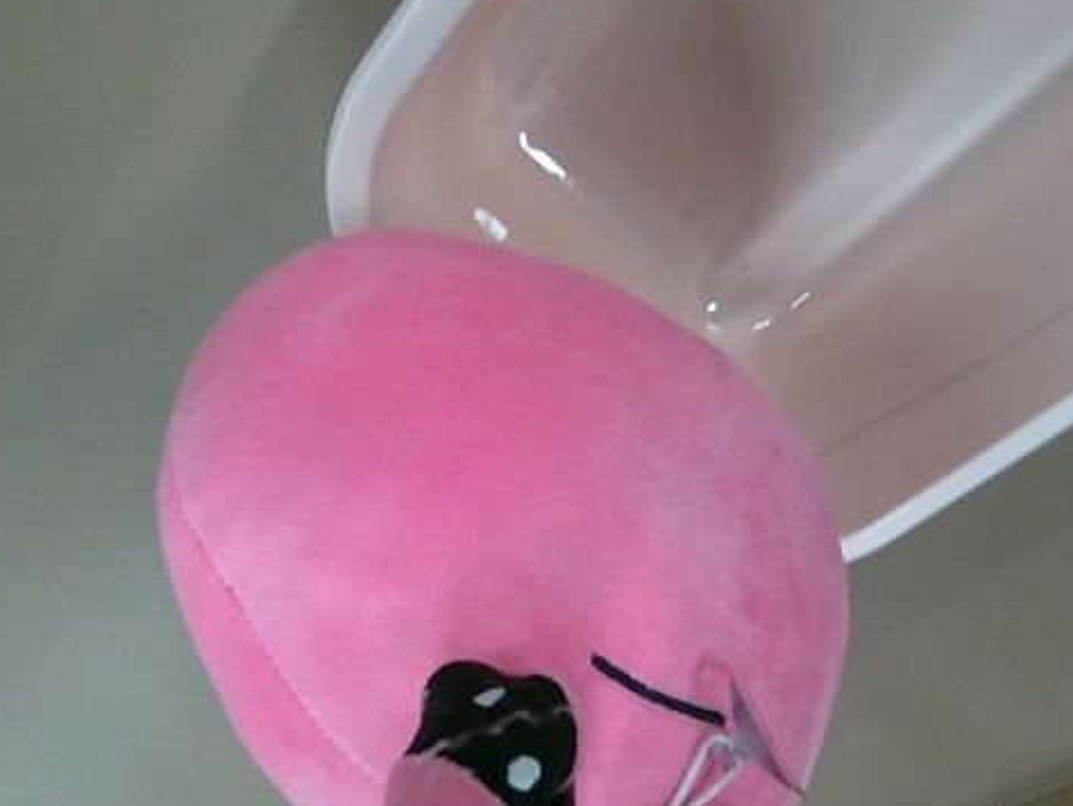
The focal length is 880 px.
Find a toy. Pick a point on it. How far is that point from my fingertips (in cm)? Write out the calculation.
Where the fingertips would meet: at (498, 798), depth ≈ 16.4 cm
Toy: at (452, 462), depth ≈ 17.9 cm
Ahead = object depth − fingertip depth = 17.9 − 16.4 = 1.5 cm
Right of the fingertips ≈ -1.0 cm
Down from the fingertips ≈ -6.3 cm
Total distance = √(ahead² + right² + down²) = √(1.5² + (-1.0)² + (-6.3)²) = 6.6 cm
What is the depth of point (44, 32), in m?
0.36
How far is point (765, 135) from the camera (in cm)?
36.3
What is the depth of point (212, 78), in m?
0.37
